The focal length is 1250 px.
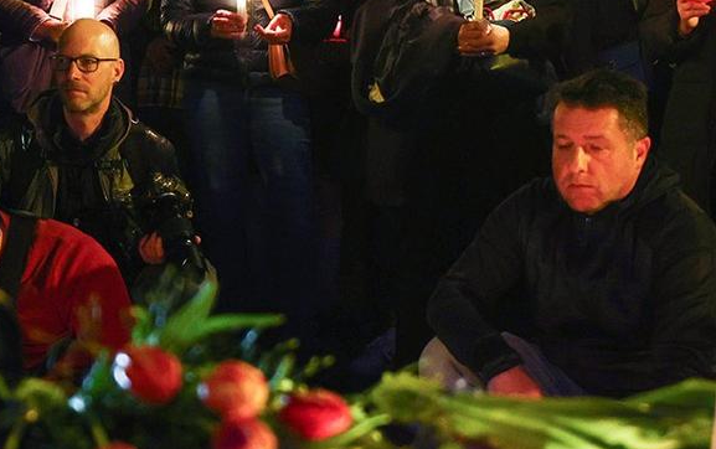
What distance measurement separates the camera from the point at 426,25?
449cm

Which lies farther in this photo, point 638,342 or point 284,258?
point 284,258

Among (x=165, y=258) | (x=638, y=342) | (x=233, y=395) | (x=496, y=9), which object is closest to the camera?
(x=233, y=395)

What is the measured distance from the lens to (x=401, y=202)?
186 inches

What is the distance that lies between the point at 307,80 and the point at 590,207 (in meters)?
2.21

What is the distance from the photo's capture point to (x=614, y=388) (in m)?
2.97

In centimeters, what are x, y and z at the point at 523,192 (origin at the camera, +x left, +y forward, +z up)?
(-42, 318, 8)

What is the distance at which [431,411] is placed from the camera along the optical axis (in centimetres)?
137

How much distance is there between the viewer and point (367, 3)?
465cm

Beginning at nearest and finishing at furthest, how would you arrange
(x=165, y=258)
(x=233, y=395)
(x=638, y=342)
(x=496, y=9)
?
(x=233, y=395) → (x=638, y=342) → (x=165, y=258) → (x=496, y=9)

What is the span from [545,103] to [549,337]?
1.63m

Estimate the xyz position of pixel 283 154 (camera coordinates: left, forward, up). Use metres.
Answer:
(0.28, 4.80, 0.27)

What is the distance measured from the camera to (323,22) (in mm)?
4858

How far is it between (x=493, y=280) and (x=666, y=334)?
18.5 inches

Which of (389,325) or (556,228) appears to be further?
(389,325)

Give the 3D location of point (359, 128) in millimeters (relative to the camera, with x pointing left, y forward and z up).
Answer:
(-6, 5251, 404)

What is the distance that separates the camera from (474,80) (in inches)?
179

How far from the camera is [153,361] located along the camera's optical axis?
1241mm

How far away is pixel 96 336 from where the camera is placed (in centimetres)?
144

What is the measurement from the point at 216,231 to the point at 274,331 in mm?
449

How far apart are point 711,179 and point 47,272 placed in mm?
2516

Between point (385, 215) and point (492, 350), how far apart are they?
2.21m

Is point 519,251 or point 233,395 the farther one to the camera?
point 519,251
